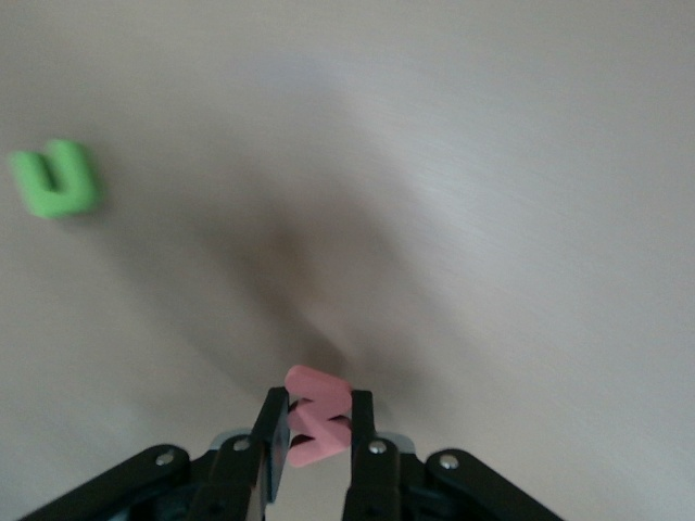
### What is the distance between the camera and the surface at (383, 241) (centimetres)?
roughly 15.9 centimetres

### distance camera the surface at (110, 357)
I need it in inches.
roughly 6.6 inches

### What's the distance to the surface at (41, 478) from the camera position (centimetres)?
roughly 17.6 centimetres

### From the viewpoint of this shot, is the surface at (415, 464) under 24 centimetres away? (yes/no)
yes

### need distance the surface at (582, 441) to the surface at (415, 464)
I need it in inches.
roughly 3.8 inches

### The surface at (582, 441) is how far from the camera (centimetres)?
roughly 17.3 centimetres

